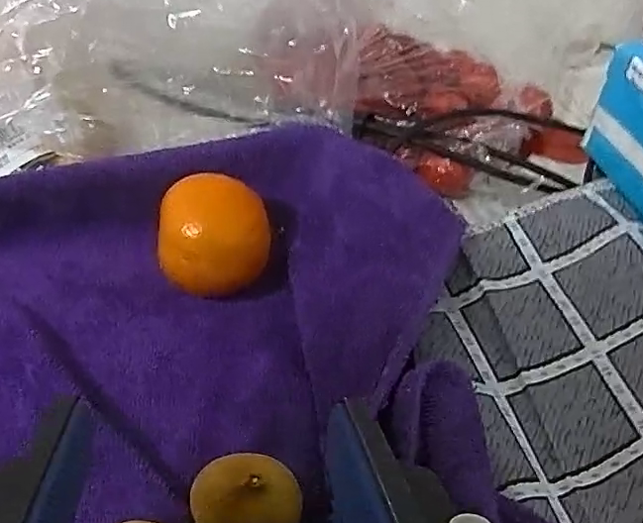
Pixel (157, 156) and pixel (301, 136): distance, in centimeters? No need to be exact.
about 6 centimeters
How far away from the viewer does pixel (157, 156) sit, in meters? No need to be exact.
about 0.23 meters
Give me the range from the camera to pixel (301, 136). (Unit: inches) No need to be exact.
about 9 inches
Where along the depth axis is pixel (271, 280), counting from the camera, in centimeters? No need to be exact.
about 22 centimeters
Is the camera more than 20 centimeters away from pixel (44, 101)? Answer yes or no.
yes
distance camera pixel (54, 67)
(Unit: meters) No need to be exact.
about 0.23 meters
